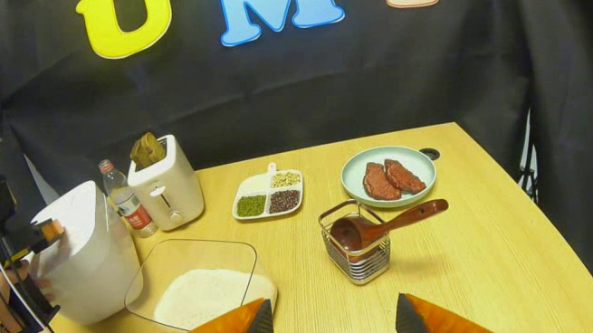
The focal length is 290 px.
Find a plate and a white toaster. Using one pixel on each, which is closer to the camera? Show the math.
Plate: pixel (409, 156), depth: about 64.3 cm
White toaster: pixel (167, 187), depth: about 54.4 cm
Comparison: 54.4 < 64.3
Answer: white toaster
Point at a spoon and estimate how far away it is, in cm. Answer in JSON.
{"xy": [357, 233], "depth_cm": 40.6}
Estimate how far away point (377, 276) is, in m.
0.428
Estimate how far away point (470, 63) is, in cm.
72.7
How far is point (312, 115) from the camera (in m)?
0.816
